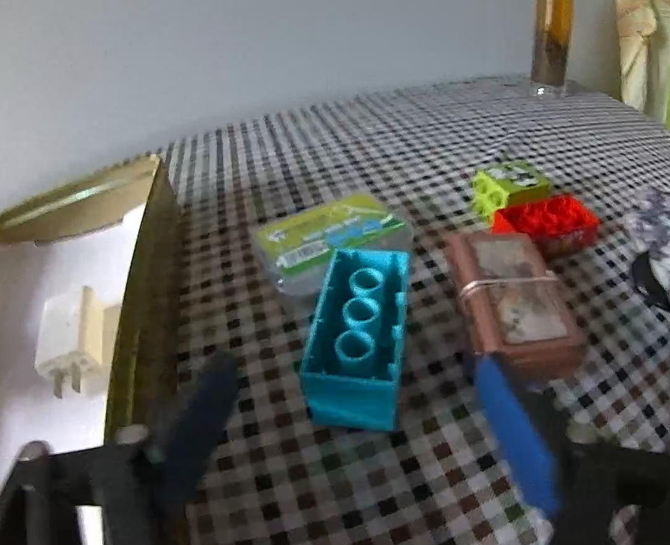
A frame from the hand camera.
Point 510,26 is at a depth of 17 in.
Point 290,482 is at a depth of 5 in.
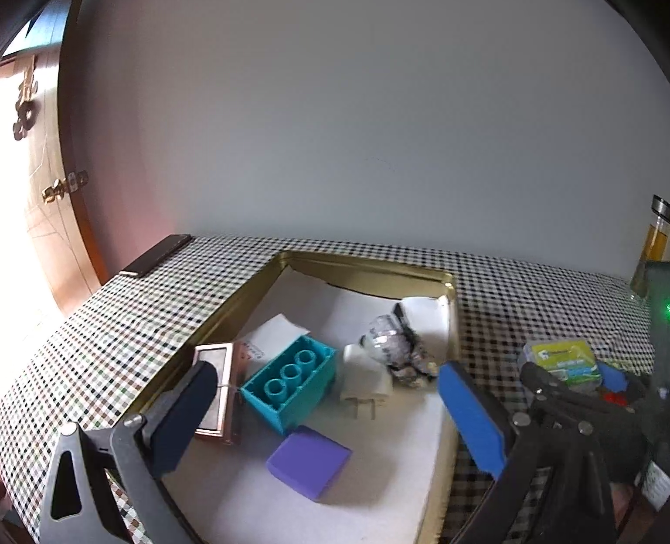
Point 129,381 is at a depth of 7 in.
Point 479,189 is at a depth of 14 in.
